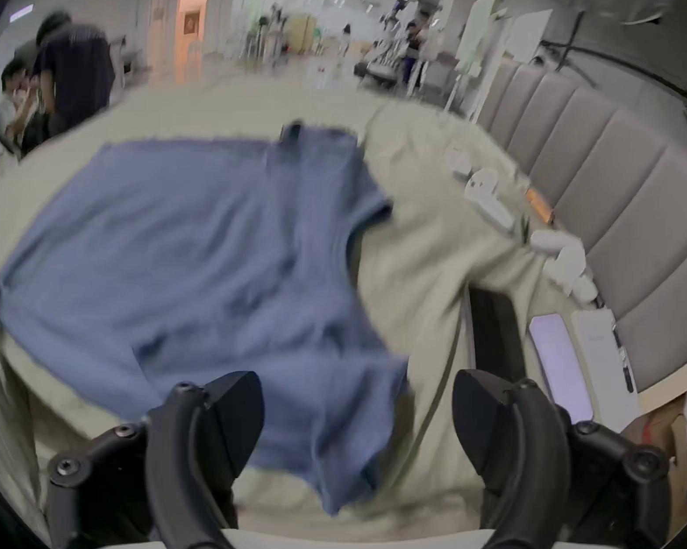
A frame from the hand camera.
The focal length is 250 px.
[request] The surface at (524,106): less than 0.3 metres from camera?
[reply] no
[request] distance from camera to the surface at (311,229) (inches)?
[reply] Approximately 12.2 inches.
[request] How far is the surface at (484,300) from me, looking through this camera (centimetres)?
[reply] Estimated at 26.9 centimetres.
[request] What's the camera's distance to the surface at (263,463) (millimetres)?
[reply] Maybe 150 millimetres.
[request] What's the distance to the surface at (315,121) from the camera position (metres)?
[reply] Close to 0.536 metres.
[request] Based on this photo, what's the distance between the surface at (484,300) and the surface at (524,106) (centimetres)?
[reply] I'd say 73.3 centimetres.
